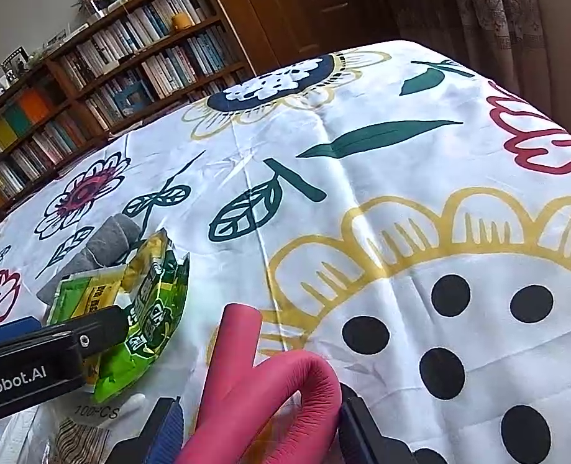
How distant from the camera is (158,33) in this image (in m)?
1.555

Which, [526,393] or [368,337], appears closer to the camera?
[526,393]

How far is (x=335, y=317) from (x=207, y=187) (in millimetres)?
167

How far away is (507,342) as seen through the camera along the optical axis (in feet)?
0.386

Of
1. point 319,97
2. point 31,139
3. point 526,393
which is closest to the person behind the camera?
point 526,393

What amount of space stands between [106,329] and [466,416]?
15.6 centimetres

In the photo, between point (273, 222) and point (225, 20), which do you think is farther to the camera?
point (225, 20)

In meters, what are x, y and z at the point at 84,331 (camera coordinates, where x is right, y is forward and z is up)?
(-0.087, 0.145, -0.040)

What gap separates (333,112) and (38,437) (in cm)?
31.4

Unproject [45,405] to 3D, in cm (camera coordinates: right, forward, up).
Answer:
(-13.7, 16.9, -9.2)

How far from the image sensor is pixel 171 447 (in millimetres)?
92

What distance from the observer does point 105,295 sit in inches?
7.38

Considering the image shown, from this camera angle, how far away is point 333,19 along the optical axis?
175.2cm

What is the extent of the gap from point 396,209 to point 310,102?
0.191 metres

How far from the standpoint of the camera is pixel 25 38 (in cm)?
148.5

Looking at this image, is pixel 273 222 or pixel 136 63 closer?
pixel 273 222

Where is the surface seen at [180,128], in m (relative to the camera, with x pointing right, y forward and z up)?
(-0.119, 0.425, 0.124)

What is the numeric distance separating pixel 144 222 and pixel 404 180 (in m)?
0.188

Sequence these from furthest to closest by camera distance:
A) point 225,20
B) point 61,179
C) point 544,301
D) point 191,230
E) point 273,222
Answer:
point 225,20 > point 61,179 > point 191,230 > point 273,222 > point 544,301

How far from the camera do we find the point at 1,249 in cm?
42.6

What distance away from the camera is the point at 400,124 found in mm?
258

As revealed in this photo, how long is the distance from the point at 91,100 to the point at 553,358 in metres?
2.003

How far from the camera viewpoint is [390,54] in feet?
1.302
